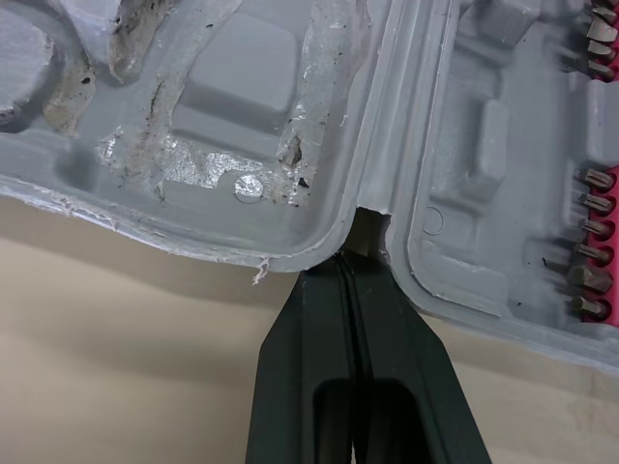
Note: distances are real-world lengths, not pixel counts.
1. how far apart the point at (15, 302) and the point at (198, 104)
6.6 centimetres.
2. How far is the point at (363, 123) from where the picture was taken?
9.1 centimetres.
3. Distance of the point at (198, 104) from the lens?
9.6 centimetres.
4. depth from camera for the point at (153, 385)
9.4 centimetres.
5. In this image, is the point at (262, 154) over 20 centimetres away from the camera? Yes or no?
No.
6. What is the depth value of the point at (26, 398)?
8.8 centimetres.
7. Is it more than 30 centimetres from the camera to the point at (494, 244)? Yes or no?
No.
